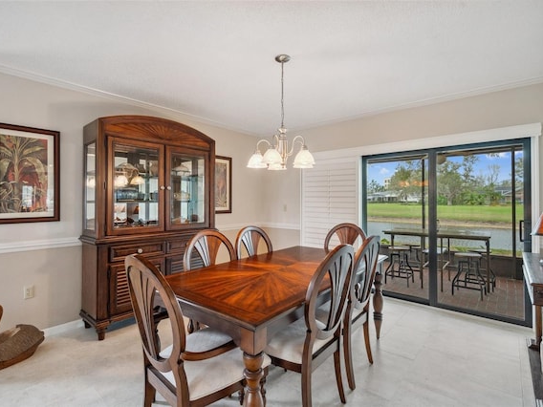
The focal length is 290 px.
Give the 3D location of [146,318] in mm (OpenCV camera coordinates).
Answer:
(-602, 556, 1397)

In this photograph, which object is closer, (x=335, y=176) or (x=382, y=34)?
(x=382, y=34)

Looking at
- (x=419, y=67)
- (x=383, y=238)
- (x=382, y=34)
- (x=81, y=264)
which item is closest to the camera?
(x=382, y=34)

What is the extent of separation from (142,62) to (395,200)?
3.21m

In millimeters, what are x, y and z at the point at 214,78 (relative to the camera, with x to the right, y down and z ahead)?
(-546, -1200, 2781)

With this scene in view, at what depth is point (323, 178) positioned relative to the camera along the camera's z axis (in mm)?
4289

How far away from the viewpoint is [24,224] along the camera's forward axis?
268 cm

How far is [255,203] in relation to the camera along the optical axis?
4.97 meters

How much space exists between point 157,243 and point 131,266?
1.82 m

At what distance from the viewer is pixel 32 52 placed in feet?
7.52

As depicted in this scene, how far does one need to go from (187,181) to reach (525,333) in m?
3.89

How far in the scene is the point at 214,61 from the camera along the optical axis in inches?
95.9

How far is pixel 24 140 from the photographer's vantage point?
2655 millimetres

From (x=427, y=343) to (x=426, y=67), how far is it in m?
2.47

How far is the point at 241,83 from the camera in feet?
9.47

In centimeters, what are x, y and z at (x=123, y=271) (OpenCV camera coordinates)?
(-148, 68, 290)

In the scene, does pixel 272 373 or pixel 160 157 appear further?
pixel 160 157

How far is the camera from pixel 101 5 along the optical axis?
1745 mm

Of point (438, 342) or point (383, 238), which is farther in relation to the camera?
point (383, 238)

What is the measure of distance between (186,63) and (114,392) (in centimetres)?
256

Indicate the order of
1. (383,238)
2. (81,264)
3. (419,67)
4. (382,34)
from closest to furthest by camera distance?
(382,34)
(419,67)
(81,264)
(383,238)

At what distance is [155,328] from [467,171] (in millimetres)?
3481

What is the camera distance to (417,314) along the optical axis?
3.28 metres
